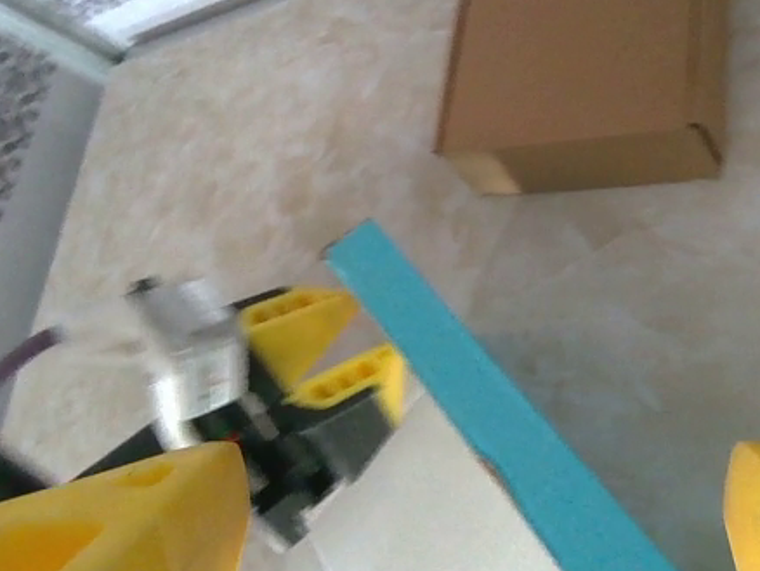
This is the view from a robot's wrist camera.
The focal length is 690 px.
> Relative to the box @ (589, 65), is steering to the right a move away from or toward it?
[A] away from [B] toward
B
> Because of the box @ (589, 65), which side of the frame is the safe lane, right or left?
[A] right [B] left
B
